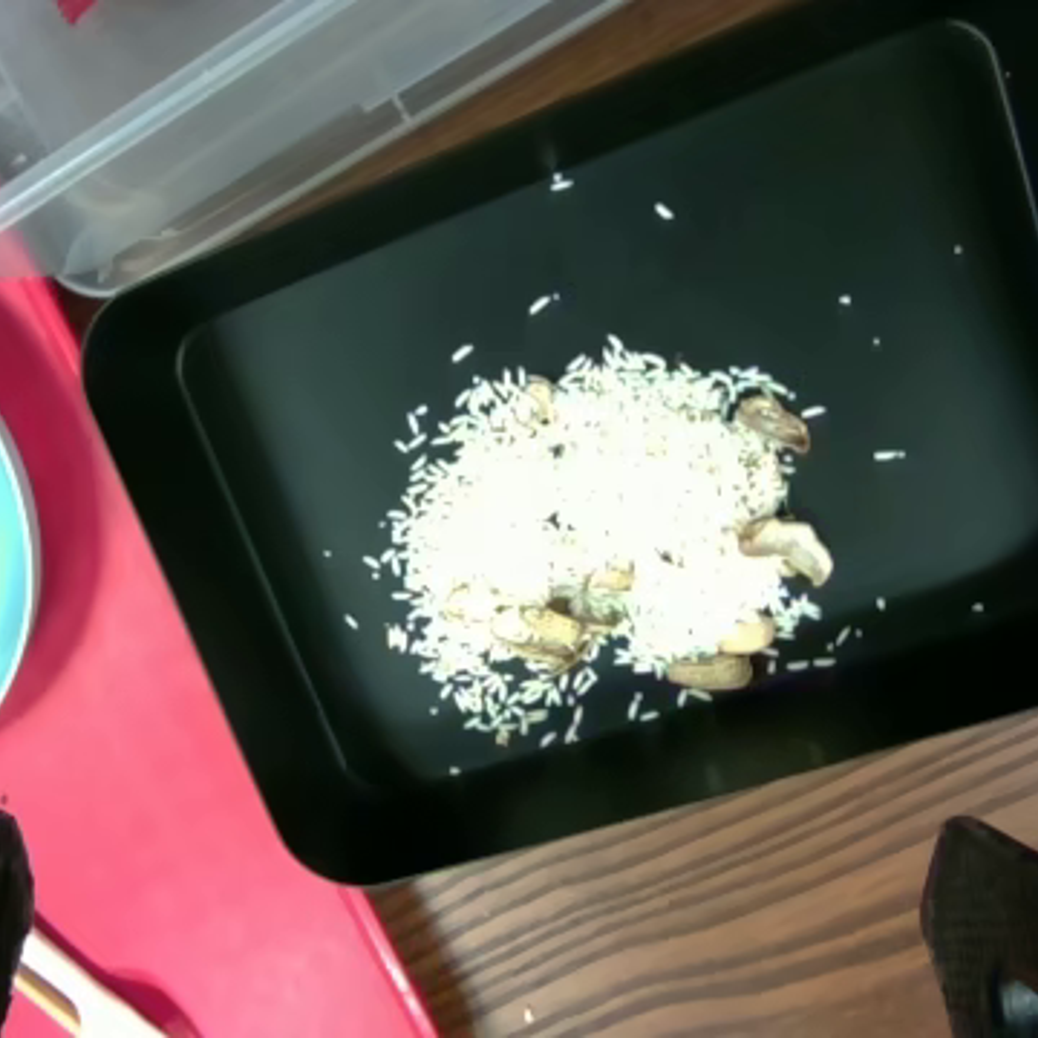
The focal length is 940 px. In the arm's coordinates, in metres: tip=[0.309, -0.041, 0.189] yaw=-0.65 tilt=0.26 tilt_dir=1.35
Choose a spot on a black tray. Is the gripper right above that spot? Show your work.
Black tray: at (892, 145)
Spot straight below the gripper: (547, 509)
Error right in the image: about 0.090 m
Error up in the image: about 0.103 m
Image right, in the arm's axes = (cos(yaw), sin(yaw)) = (cos(-0.65), sin(-0.65)) = (0.796, -0.605)
Image up, in the arm's axes = (-sin(yaw), cos(yaw)) = (0.605, 0.796)
Move = error right * image right + error up * image up = 0.090 * (0.796, -0.605) + 0.103 * (0.605, 0.796) = (0.134, 0.028) m
Goal = tip + move = (0.309, -0.041) + (0.134, 0.028) = (0.443, -0.013) m
Length of the move = sqrt(0.134^2 + 0.028^2) = 0.137 m
Lined up (within 0.02 m)? 0.137 >= 0.02, so no
